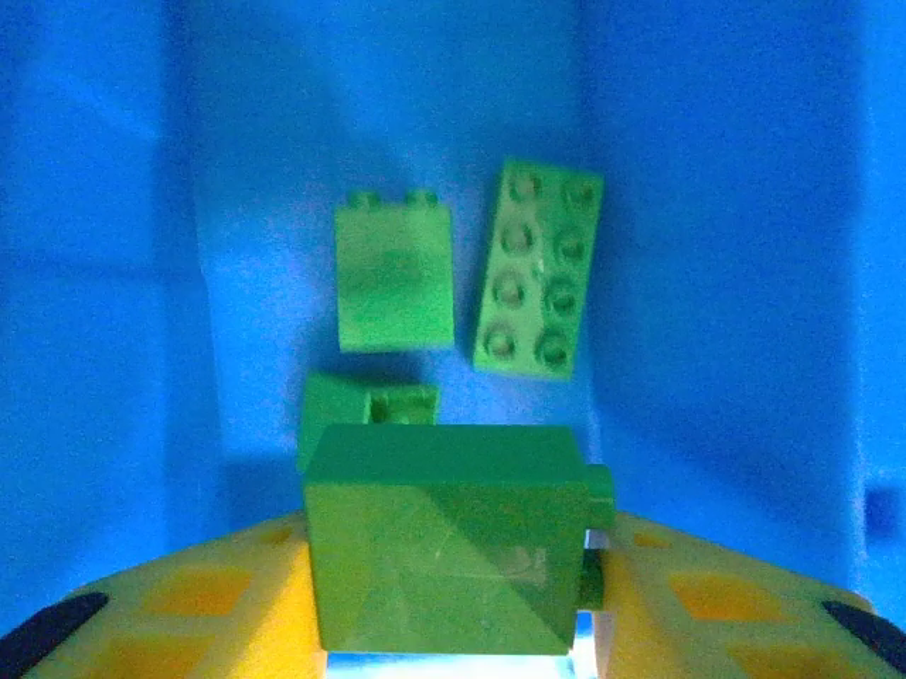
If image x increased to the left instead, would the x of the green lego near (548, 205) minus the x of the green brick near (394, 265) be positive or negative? negative
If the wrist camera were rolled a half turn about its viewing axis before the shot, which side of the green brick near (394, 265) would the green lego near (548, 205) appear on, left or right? left
